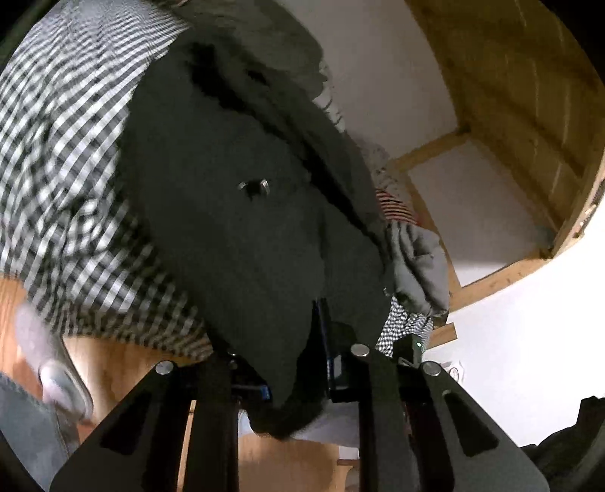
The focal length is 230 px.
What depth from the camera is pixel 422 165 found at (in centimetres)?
158.7

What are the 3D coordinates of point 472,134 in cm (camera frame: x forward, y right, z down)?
(134.1, 135.8, -95.9)

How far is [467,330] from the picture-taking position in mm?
1056

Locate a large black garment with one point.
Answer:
(234, 234)

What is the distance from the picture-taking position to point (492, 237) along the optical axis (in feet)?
3.585

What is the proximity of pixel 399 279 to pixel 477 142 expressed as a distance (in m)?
1.539

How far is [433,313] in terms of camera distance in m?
0.739

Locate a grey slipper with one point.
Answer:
[57, 379]

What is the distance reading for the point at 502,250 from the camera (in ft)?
3.365

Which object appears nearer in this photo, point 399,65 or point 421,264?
point 421,264

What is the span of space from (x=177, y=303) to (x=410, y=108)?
1836mm

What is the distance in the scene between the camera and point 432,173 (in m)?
1.517

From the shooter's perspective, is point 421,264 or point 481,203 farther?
point 481,203

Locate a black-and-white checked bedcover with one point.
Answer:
[68,170]

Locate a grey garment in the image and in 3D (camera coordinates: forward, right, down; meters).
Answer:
(416, 257), at (0.661, 0.346, 0.012)

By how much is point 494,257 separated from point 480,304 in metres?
0.297

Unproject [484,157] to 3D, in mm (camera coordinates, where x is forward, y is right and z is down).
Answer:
(1231, 1334, -703)

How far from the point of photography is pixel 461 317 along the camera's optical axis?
3.633 ft

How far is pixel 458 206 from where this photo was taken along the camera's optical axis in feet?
4.300

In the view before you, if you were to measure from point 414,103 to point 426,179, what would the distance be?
594 mm

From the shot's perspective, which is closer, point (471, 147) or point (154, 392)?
point (154, 392)
